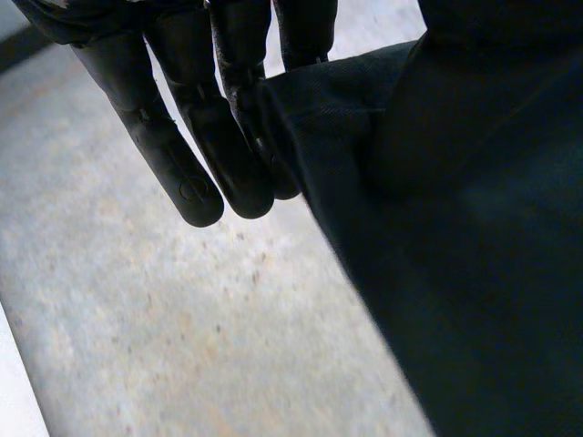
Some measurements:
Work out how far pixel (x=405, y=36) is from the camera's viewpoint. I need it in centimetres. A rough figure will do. It's roughly 85 centimetres from the lens.
